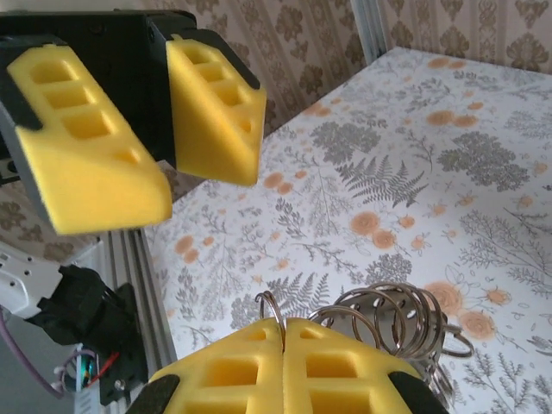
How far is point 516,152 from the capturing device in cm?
45.1

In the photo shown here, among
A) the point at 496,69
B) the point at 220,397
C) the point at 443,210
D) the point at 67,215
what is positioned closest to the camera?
the point at 220,397

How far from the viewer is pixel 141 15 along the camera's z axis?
13.5 centimetres

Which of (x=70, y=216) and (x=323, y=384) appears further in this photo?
(x=70, y=216)

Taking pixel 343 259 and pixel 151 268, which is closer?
pixel 343 259

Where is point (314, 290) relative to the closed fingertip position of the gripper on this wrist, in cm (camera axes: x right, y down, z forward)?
(4.6, 7.4, 34.9)

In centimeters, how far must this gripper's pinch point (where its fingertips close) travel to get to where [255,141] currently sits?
6.1

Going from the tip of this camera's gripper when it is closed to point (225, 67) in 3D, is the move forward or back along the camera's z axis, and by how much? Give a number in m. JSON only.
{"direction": "forward", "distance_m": 0.036}

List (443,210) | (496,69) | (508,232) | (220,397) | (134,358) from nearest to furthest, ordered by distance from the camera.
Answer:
(220,397)
(508,232)
(443,210)
(134,358)
(496,69)

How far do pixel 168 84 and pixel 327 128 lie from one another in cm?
56.9

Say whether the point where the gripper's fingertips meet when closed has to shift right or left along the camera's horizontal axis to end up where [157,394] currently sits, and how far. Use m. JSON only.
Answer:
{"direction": "left", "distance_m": 0.022}

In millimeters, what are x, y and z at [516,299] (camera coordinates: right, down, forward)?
(240, 94, 336)

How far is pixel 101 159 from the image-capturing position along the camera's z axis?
0.087 metres

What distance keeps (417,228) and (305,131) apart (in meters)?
0.343

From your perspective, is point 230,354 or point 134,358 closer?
point 230,354

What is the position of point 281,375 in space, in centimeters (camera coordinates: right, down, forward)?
(0.1, 3.2, 6.4)

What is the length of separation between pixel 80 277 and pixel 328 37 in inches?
27.67

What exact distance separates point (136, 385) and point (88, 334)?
0.318 ft

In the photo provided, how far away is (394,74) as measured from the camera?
2.311ft

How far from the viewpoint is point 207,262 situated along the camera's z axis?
0.561m

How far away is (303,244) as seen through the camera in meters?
0.501

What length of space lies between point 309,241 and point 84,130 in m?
0.423

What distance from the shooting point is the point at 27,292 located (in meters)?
0.393

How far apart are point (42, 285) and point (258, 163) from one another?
1.395ft

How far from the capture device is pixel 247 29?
2.276ft

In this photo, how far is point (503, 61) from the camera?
0.581m

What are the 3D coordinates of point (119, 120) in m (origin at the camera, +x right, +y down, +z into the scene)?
(-0.046, -0.025, 0.097)
